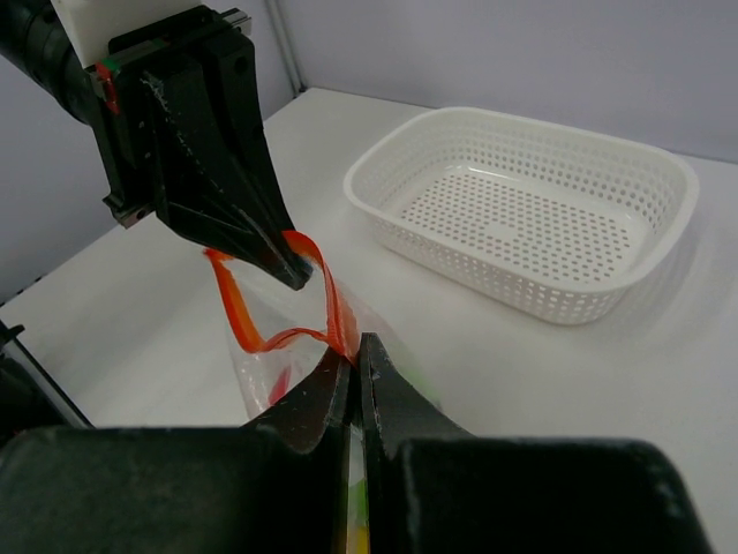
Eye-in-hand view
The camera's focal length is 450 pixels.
1. point (284, 62) further from lens than point (709, 130)
True or false?
true
2. point (97, 227) further from lens than point (27, 326)
True or false?
true
3. point (250, 94) further from lens than point (716, 311)
True or false?
false
4. How far does point (60, 37) lie from the point of view of this shot in m? Roughly is fine.
0.20 m
5. How far is point (284, 62) to point (27, 326) in m? Roughly is fine.
0.71 m
6. What is the direct line distance between point (709, 130) and point (97, 227) in m? Roughly is fine.
0.96 m
